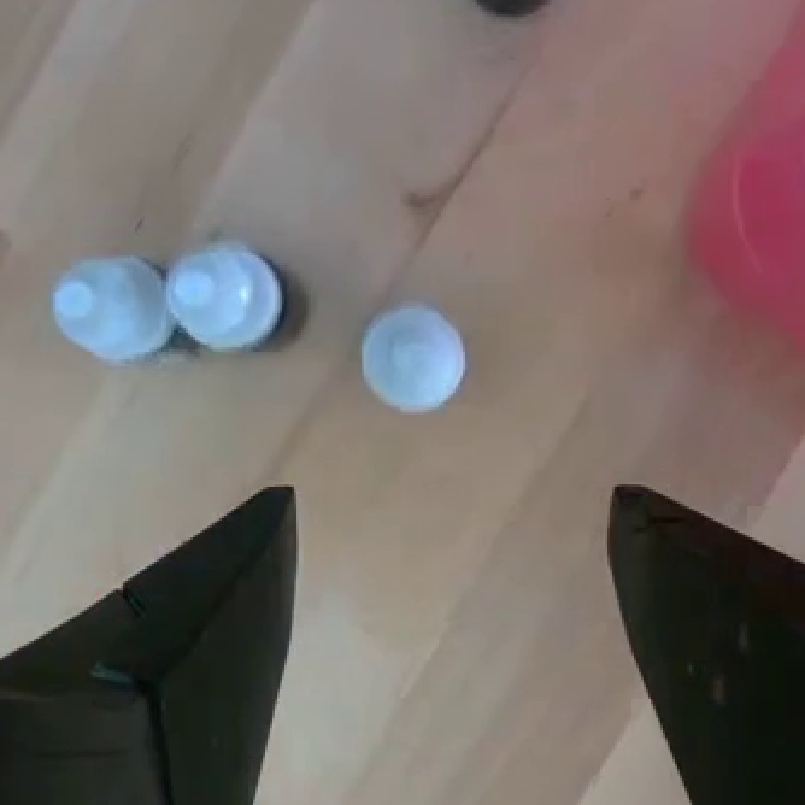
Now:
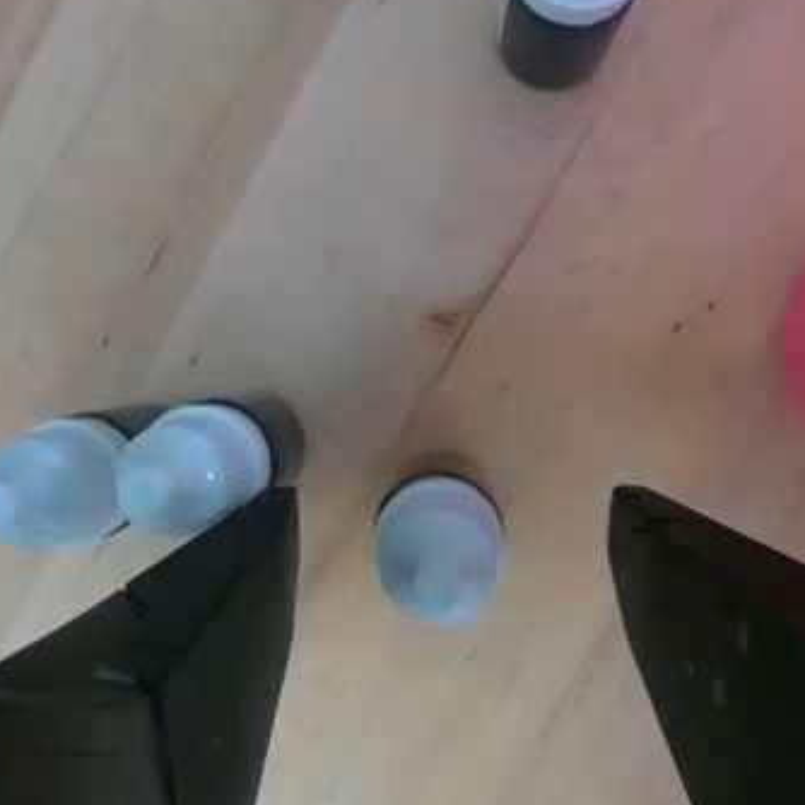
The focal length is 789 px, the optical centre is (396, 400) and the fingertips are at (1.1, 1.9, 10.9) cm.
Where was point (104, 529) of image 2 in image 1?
[158, 335]
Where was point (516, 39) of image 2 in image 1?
out of view
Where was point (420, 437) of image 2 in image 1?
[402, 297]
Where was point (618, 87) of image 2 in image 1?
[564, 14]
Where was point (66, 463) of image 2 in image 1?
[126, 280]
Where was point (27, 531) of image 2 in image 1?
[103, 318]
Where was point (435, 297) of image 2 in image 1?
[414, 184]
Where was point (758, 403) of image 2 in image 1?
[673, 274]
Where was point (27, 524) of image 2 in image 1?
[104, 309]
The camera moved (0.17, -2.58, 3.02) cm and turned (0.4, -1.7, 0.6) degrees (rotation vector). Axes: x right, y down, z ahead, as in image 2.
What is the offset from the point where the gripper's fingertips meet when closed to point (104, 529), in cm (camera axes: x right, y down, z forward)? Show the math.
Match in image 1: (158, 335)
Lens distortion: small
With the camera's turn undone = (158, 335) rotated by (-0.4, 1.7, -0.6) degrees = (183, 343)
Shift in y = 343 - 529 = -186 px
Pixels from centre = 343 - 400 = -57 px
Depth = (focal length * move down - pixels from centre * move ahead) / shift = (789 * (-2.58) - (-57) * 3.02) / (-186) = (-2035.62 - (-172.14)) / (-186) = -1863.48 / (-186) = 10.0 cm
Right of the camera = (x - centre x) * depth / focal length = (104 - 396) * 10.0 / 789 = -3.7 cm
Down from the camera = (y - centre y) * depth / focal length = (529 - 400) * 10.0 / 789 = 1.6 cm
From the fingertips = (right, down, depth) - fingertips = (-3.7, 1.6, 10.0) - (1.1, 1.9, 10.9) = (-4.8, -0.3, -0.9) cm
Between the fingers? maybe
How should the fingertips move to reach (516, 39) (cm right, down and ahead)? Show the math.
Match in image 1: out of view, so can't triangulate
Depth: about 11.8 cm
Right of the camera = (x - centre x) * depth / focal length = (516 - 396) * 11.8 / 789 = 1.8 cm
Down from the camera = (y - centre y) * depth / focal length = (39 - 400) * 11.8 / 789 = -5.4 cm
From the fingertips = (right, down, depth) - fingertips = (1.8, -5.4, 11.8) - (1.1, 1.9, 10.9) = (0.7, -7.3, 0.9) cm
Between the fingers? no
